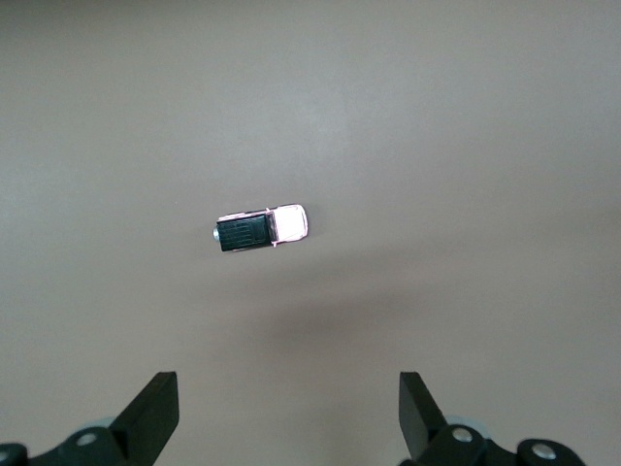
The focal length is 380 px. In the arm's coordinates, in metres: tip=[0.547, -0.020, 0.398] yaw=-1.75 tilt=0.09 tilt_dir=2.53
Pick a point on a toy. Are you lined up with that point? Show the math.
Toy: at (261, 228)
Going straight down, the gripper lands at: (316, 233)
Offset right in the picture ≈ -0.077 m
Offset up in the picture ≈ 0.012 m
Picture right, in the arm's axes = (cos(yaw), sin(yaw)) = (cos(-1.75), sin(-1.75)) = (-0.178, -0.984)
Picture up, in the arm's axes = (-sin(yaw), cos(yaw)) = (0.984, -0.178)
Move = offset right * picture right + offset up * picture up = -0.077 * (-0.178, -0.984) + 0.012 * (0.984, -0.178) = (0.026, 0.074) m
Goal = tip + move = (0.547, -0.020) + (0.026, 0.074) = (0.573, 0.054) m
Length of the move = sqrt(0.026^2 + 0.074^2) = 0.078 m
Lined up (within 0.02 m)? 0.078 >= 0.02, so no
